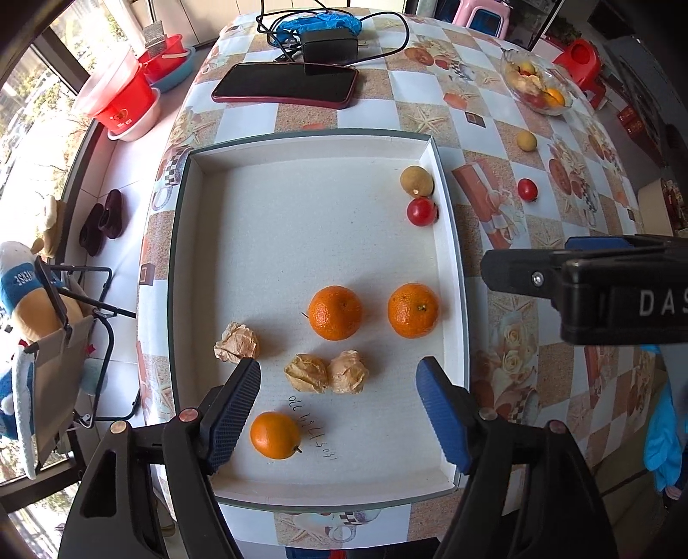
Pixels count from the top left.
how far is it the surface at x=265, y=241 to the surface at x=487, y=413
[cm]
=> 17.8 centimeters
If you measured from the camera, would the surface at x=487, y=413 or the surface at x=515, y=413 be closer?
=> the surface at x=487, y=413
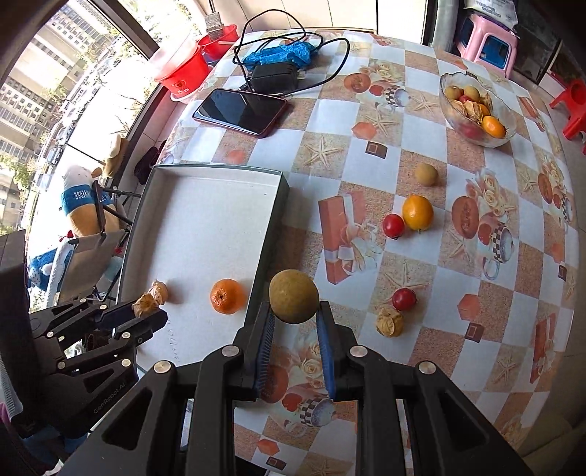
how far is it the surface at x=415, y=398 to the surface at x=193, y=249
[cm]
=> 26.6 centimeters
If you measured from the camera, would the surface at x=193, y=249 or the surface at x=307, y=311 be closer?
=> the surface at x=307, y=311
